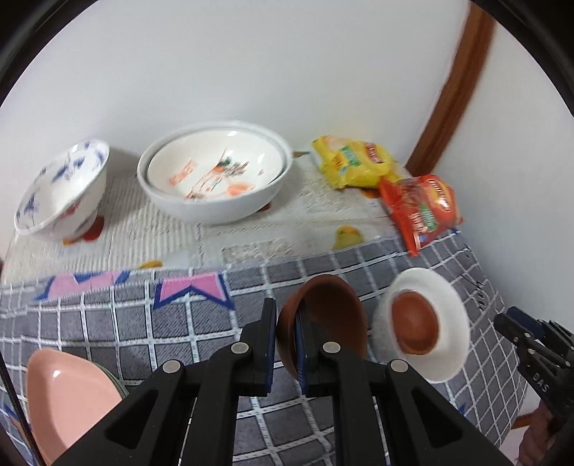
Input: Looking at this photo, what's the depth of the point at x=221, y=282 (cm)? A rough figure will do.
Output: Approx. 22 cm.
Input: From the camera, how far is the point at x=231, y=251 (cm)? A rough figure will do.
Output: Approx. 24 cm.
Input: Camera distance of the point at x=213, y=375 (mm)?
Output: Approx. 61 mm.
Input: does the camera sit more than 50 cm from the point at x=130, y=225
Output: No.
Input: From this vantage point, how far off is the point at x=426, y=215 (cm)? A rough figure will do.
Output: Approx. 28 cm.
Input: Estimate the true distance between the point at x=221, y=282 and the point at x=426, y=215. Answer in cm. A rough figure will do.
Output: Approx. 29 cm.
